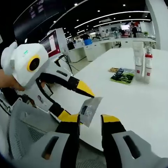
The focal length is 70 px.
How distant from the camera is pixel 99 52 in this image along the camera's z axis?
268.4 centimetres

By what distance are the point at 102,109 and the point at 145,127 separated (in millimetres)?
170

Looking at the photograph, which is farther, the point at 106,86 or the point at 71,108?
the point at 106,86

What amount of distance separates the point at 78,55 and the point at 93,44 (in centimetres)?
130.4

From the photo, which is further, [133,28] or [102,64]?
[133,28]

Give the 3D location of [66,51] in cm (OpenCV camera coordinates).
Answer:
(-106.0, -189.6, 394.9)

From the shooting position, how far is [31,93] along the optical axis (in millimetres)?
115

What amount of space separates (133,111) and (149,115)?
0.07m

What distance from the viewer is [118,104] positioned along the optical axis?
0.801 feet

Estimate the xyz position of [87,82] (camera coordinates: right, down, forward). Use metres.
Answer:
(0.020, -0.010, 0.444)

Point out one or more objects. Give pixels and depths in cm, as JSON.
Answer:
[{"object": "sachet", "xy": [90, 110], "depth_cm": 13.3}]

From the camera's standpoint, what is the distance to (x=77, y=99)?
352 millimetres

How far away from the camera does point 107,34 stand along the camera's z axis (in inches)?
170.15

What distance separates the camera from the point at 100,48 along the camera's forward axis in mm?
2545

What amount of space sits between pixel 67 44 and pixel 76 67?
56.76 inches

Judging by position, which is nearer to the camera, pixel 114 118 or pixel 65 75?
pixel 114 118

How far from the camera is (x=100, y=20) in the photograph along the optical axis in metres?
3.92

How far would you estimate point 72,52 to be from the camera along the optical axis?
3475mm
